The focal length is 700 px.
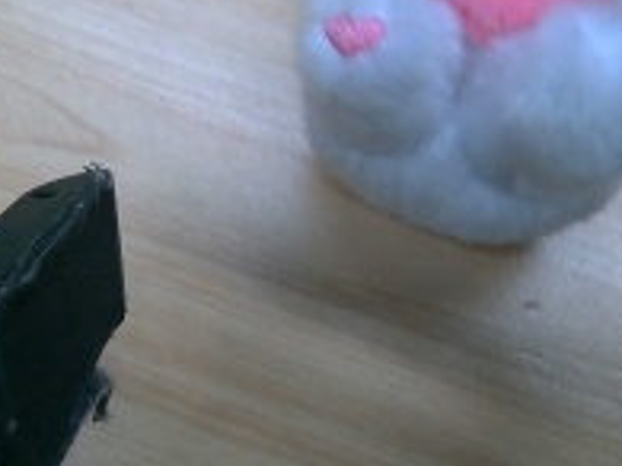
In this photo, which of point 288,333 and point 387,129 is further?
point 288,333

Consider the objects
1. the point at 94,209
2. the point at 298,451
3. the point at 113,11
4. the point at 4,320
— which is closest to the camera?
the point at 4,320

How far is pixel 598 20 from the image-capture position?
87 millimetres

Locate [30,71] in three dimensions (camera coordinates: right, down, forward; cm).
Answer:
(-5.7, -3.3, 14.0)

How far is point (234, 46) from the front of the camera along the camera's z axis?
14.3cm

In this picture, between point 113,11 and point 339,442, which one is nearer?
point 339,442

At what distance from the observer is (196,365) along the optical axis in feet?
0.404

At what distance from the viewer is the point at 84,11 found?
0.145 m

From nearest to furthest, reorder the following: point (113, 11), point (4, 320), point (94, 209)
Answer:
point (4, 320) < point (94, 209) < point (113, 11)

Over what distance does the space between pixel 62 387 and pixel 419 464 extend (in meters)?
0.064

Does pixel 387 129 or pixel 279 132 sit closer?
pixel 387 129

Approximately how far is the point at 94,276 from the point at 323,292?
49mm

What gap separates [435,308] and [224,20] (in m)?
0.074

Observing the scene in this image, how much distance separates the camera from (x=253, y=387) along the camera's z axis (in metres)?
0.122

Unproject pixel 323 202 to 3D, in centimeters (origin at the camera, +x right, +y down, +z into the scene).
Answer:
(0.3, -0.6, 13.3)

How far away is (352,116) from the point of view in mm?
99

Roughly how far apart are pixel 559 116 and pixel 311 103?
0.036 meters

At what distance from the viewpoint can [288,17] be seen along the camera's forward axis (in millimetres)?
146

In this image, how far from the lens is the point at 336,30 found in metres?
0.092

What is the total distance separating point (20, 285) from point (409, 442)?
7.4cm

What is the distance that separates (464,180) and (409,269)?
31mm

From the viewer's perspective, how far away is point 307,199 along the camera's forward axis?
0.437ft

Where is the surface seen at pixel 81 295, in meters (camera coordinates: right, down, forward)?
(-0.027, 0.007, 0.084)
